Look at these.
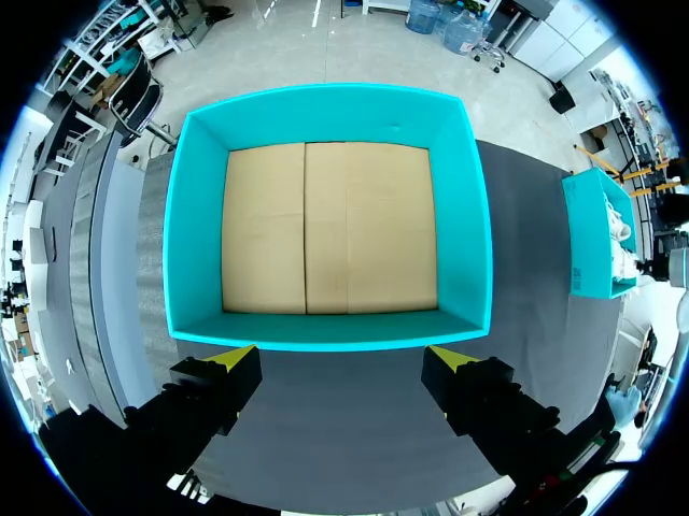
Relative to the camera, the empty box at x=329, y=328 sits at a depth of 11 inches.
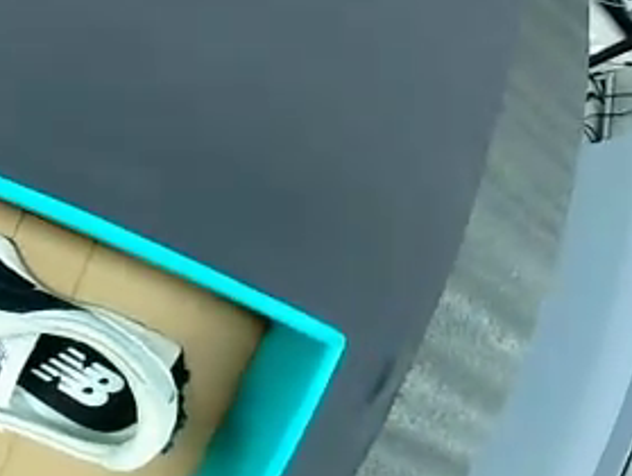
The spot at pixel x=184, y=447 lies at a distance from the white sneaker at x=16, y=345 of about 7 inches.
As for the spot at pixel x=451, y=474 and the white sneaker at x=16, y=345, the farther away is the spot at pixel x=451, y=474.
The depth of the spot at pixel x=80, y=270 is 13 inches.
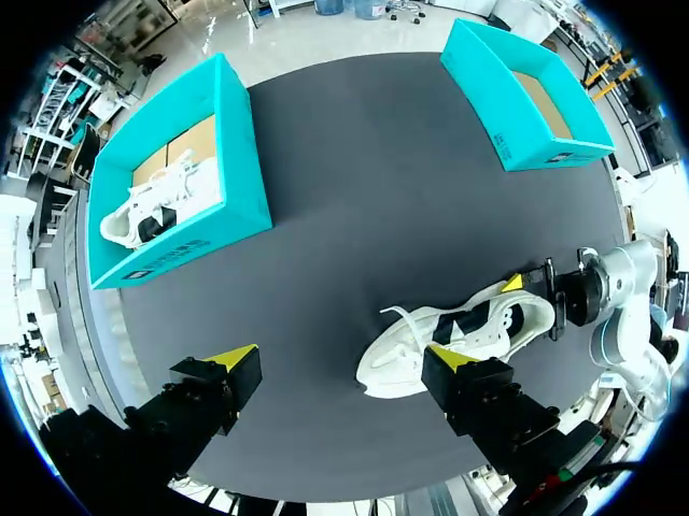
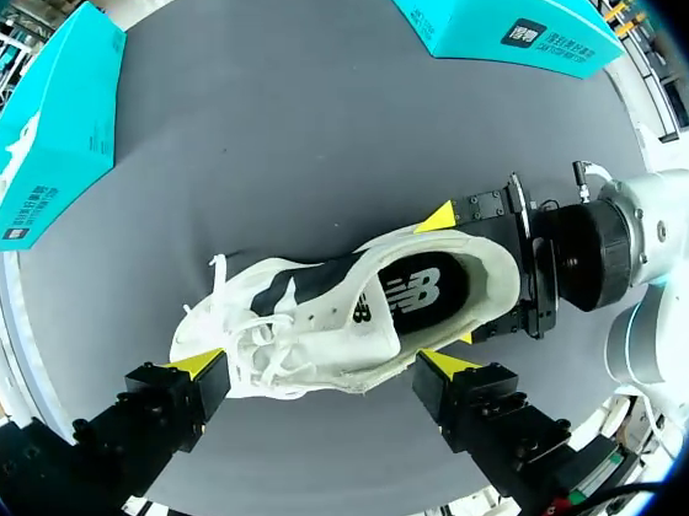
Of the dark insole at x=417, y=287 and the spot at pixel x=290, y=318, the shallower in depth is the spot at pixel x=290, y=318.
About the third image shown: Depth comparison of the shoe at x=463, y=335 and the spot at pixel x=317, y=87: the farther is the spot at pixel x=317, y=87.
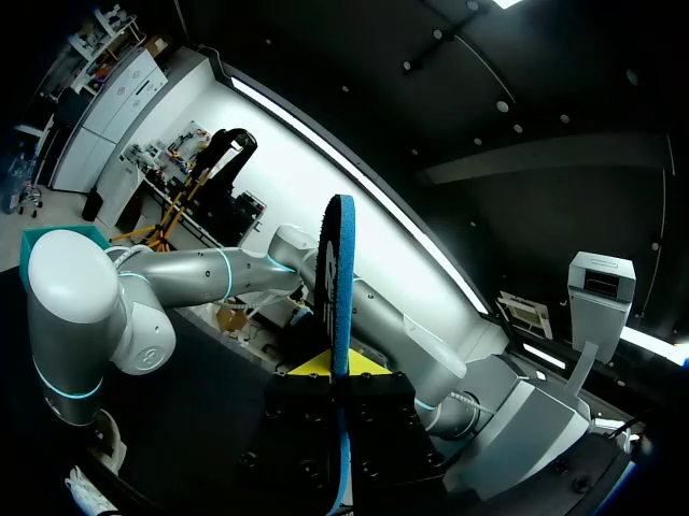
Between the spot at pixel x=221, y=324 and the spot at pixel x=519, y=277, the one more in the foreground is the spot at pixel x=221, y=324.
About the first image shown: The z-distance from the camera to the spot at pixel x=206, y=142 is 10 inches.
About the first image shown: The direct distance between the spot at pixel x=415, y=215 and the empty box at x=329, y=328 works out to 9 inches.
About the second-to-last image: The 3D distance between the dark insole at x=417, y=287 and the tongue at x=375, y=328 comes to 3 inches.
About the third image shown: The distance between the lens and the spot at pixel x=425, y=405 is 12 inches.
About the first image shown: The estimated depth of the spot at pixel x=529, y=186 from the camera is 14 inches.
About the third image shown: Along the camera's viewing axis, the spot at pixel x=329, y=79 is 13 inches out.
